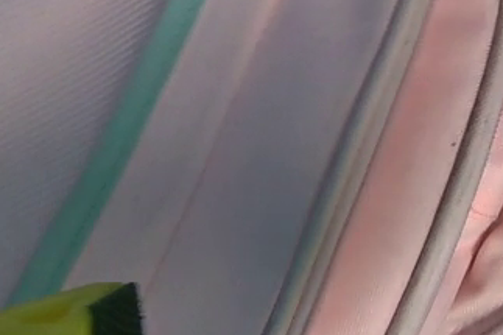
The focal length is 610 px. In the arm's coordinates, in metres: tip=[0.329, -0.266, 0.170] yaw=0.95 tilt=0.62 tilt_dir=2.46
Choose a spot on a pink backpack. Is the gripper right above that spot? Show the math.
Pink backpack: at (299, 33)
Spot straight below the gripper: (329, 268)
Gap right in the image ≈ -0.008 m
Gap up in the image ≈ 0.058 m
Image right, in the arm's axes = (cos(yaw), sin(yaw)) = (cos(0.95), sin(0.95)) = (0.582, 0.813)
Image up, in the arm's axes = (-sin(yaw), cos(yaw)) = (-0.813, 0.582)
Move = gap right × image right + gap up × image up = -0.008 × (0.582, 0.813) + 0.058 × (-0.813, 0.582) = (-0.052, 0.027) m
Target = tip + move = (0.329, -0.266) + (-0.052, 0.027) = (0.277, -0.239) m
Distance to move = √((-0.052)² + 0.027²) = 0.059 m
Lined up (within 0.02 m)? 0.059 ≥ 0.02, so no
